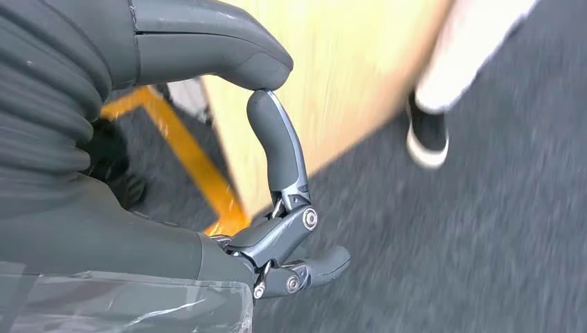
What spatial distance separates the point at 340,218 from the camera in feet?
1.78

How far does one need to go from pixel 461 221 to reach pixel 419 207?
0.08 m

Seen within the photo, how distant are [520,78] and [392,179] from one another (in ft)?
1.34

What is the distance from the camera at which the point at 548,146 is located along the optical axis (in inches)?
24.00

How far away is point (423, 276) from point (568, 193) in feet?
1.13

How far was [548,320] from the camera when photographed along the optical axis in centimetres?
48.3

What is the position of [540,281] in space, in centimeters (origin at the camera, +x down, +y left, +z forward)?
(19.1, -42.9, 51.0)

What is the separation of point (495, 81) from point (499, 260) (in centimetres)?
39.9

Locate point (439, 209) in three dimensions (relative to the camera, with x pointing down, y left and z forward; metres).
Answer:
(0.073, -0.274, 0.554)

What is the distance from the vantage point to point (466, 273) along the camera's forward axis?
51.2cm

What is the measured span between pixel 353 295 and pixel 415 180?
0.25 metres

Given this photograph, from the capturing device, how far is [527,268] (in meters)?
0.52

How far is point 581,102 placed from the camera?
65.3 centimetres

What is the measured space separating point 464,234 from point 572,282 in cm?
18.7

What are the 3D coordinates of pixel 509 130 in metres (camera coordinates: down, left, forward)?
(-0.085, -0.458, 0.622)

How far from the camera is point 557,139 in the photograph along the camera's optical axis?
0.62 metres

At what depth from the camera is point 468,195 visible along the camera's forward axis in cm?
56.6

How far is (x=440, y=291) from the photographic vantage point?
49.9cm
